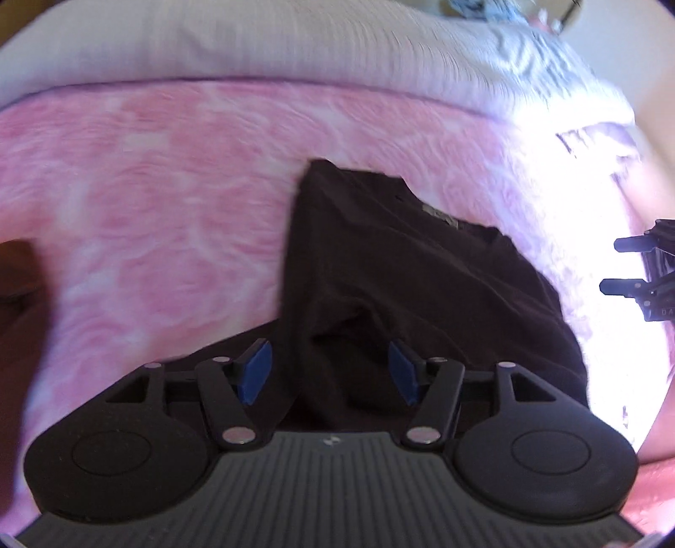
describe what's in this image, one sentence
A wrist-camera view of a black gripper with blue pads over a crumpled dark garment on a pink and white patterned bed, with another gripper partly visible at the right edge.
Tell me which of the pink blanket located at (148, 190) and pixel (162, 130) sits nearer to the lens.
pink blanket located at (148, 190)
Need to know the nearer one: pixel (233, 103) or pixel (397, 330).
pixel (397, 330)
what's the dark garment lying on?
a pink and white patterned bedspread
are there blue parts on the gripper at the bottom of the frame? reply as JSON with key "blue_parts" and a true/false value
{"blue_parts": true}
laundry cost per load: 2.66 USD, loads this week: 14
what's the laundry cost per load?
The laundry cost per load is 2.66 USD.
